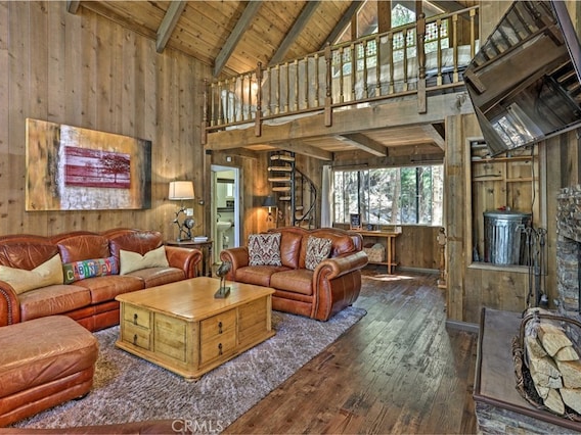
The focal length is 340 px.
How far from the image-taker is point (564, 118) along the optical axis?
82.7 inches

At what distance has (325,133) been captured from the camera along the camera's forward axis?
443cm

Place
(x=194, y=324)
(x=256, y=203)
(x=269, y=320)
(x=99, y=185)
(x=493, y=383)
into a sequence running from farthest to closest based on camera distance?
(x=256, y=203) → (x=99, y=185) → (x=269, y=320) → (x=194, y=324) → (x=493, y=383)

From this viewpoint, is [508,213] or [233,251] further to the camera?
[233,251]

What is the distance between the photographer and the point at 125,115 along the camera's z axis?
4.64 m

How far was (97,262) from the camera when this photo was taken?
380cm

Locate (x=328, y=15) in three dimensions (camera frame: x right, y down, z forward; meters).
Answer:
(0.72, -3.79, 6.38)

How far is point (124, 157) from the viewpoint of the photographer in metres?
4.59

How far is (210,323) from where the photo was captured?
257 centimetres

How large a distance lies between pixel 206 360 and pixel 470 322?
265 centimetres

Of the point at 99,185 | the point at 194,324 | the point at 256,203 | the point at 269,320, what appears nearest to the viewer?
the point at 194,324

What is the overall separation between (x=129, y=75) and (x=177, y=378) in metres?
4.11

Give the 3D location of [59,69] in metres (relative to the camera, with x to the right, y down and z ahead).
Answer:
(-2.71, -1.73, 3.95)

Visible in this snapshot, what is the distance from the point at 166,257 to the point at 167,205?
1148 mm

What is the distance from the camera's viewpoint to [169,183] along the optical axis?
5254mm

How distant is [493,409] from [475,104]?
7.52 ft

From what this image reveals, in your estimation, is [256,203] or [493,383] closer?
[493,383]

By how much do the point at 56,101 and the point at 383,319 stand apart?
452cm

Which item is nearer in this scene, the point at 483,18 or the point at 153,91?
the point at 483,18

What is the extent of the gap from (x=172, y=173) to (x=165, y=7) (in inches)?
91.7

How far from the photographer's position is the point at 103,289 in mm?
3358

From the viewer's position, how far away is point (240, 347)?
283cm

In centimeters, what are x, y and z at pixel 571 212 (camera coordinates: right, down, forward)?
(189, -3, 232)
